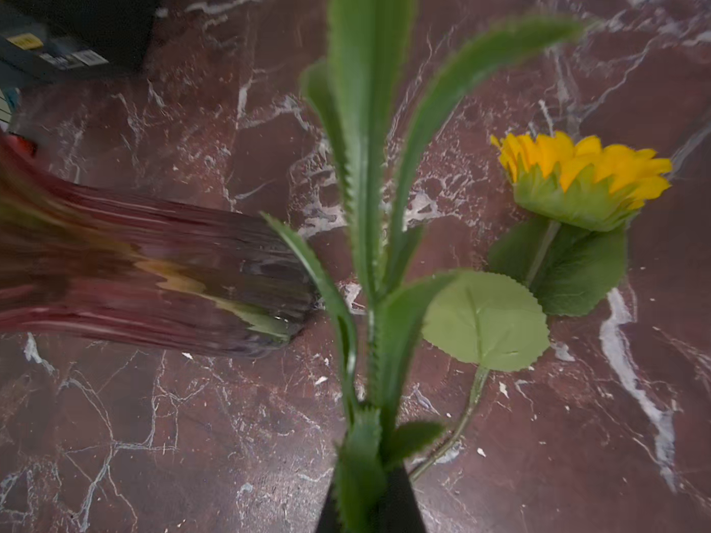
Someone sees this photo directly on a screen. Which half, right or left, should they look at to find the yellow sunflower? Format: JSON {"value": "right"}
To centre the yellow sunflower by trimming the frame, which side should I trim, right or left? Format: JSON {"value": "left"}
